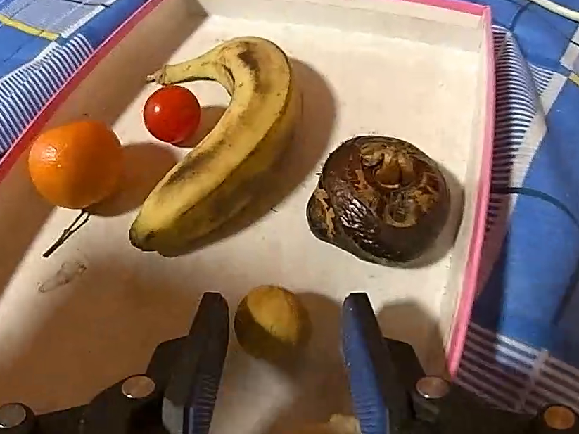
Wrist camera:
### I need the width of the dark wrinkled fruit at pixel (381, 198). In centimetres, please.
4.4 cm.

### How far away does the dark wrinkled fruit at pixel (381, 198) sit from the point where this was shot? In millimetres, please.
135 mm.

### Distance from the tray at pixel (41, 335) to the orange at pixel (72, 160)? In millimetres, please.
70 mm.

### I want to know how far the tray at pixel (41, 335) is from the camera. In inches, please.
5.7 in.

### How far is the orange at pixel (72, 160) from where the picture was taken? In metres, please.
0.151 m.

